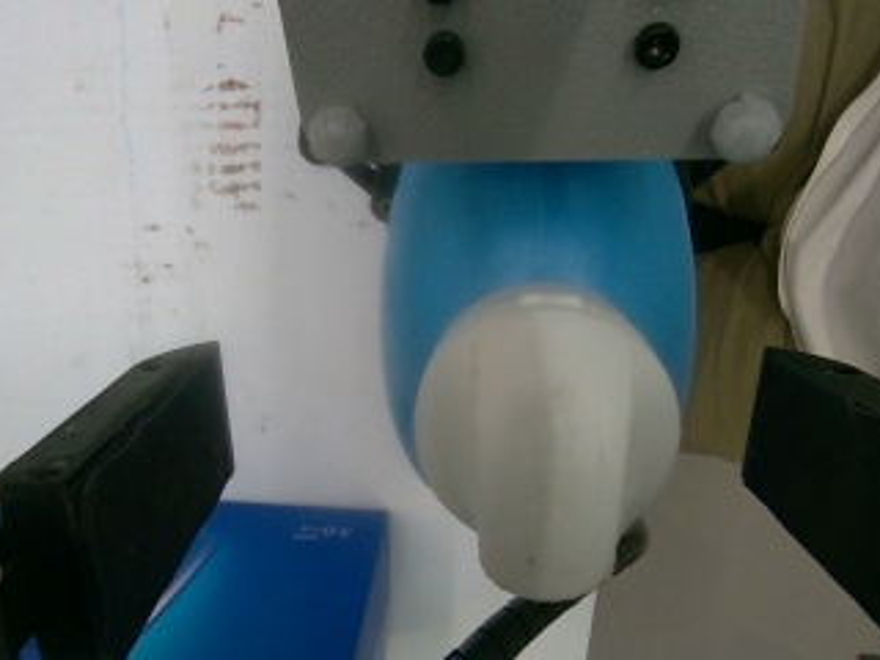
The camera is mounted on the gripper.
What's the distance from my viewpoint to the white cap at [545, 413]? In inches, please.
Roughly 2.7 inches.
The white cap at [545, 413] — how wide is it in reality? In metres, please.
Roughly 0.034 metres.
